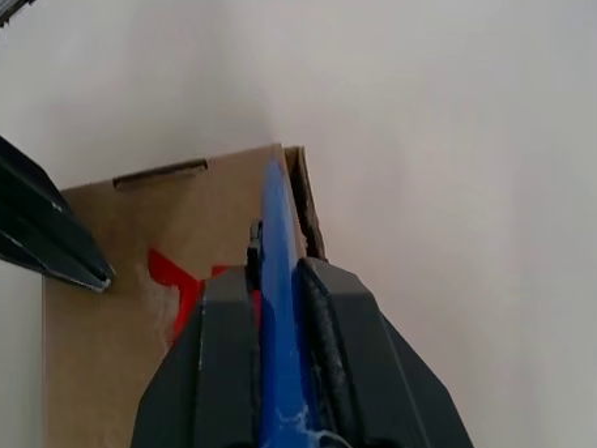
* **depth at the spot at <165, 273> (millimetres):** 166
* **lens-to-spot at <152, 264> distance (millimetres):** 167
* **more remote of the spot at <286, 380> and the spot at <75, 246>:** spot at <75, 246>
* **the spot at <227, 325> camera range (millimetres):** 70
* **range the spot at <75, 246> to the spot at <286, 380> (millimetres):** 107
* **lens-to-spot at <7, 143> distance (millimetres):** 151
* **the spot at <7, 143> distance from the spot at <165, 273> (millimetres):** 63
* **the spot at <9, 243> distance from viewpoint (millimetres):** 142
